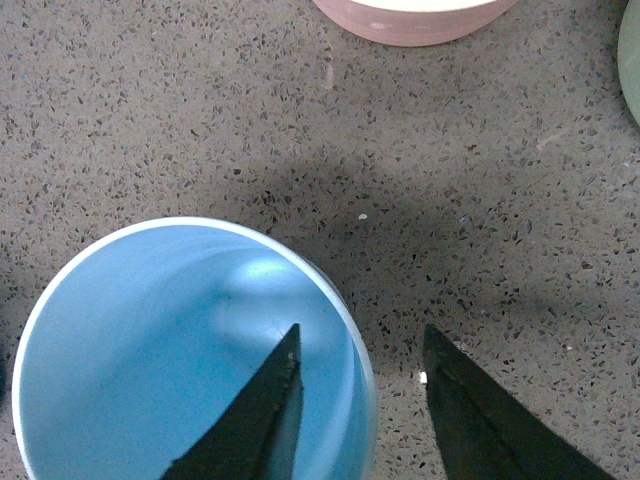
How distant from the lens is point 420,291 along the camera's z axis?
15.2 centimetres

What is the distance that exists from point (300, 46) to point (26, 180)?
0.432 feet

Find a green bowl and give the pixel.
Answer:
(632,51)

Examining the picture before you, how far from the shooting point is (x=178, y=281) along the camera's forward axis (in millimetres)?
127

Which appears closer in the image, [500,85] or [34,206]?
[500,85]

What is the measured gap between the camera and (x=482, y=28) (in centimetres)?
14.9

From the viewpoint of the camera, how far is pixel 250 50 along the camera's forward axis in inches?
6.32

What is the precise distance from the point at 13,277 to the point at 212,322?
3.74 inches

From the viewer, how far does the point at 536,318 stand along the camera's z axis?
0.15 metres

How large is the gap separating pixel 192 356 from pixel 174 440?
0.03m

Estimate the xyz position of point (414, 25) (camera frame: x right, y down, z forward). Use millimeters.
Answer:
(31, -72, 130)

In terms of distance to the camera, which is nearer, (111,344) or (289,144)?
(111,344)

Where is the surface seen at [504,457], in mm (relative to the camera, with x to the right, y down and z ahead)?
(29, 34, 63)

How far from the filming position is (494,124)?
14.9 centimetres

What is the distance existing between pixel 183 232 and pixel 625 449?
0.17m

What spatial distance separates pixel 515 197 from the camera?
148 mm

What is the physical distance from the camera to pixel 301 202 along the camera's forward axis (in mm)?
158

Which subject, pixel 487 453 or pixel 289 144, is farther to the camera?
pixel 289 144
